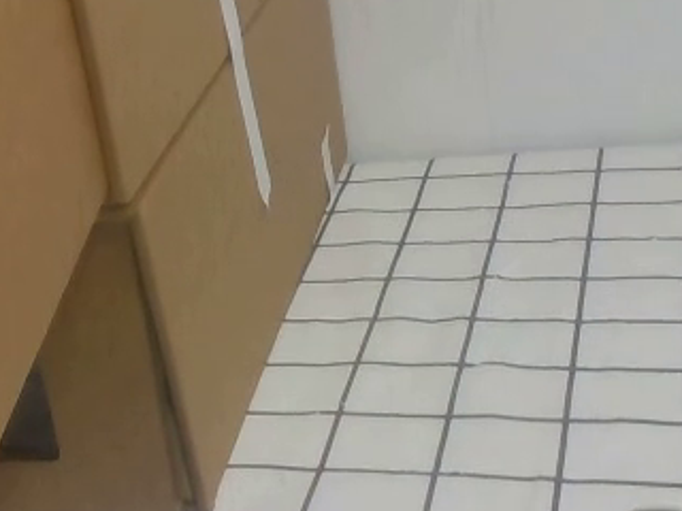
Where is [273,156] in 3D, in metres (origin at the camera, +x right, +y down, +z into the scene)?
(-0.032, -0.048, 0.625)

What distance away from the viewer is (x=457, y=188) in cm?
74.6

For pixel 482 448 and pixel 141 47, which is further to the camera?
pixel 482 448

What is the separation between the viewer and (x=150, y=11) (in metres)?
0.463

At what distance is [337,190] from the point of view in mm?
764

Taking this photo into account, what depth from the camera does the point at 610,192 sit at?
71.7 cm

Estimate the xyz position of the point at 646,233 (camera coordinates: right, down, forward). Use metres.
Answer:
(0.152, -0.010, 0.671)

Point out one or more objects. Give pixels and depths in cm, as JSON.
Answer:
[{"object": "box", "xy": [216, 92], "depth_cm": 53.9}]

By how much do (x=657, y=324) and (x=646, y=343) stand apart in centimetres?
1.6

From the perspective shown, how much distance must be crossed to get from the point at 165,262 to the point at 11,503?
0.128m

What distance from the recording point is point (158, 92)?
46.9cm

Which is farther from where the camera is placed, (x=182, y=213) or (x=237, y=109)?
(x=237, y=109)

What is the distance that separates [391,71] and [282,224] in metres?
0.176

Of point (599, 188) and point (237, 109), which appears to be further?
point (599, 188)

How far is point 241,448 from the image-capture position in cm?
54.7

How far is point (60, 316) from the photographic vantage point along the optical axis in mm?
460

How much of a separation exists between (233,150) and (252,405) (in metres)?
0.115

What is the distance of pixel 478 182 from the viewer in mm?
748
